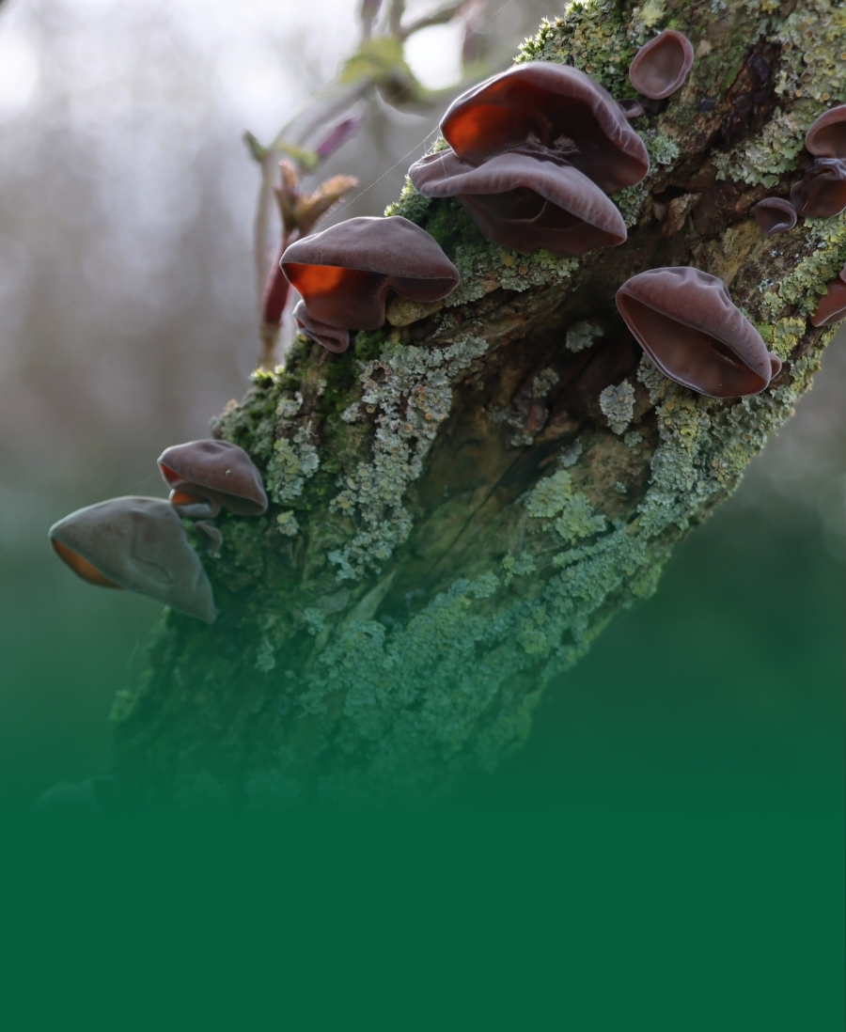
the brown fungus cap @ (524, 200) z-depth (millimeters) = 218
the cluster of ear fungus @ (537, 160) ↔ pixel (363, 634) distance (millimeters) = 133
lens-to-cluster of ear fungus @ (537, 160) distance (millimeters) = 214
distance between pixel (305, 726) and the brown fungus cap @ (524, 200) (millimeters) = 154
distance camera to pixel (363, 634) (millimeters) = 263
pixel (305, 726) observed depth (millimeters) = 266
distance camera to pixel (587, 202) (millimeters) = 206
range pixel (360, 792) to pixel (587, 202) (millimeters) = 173
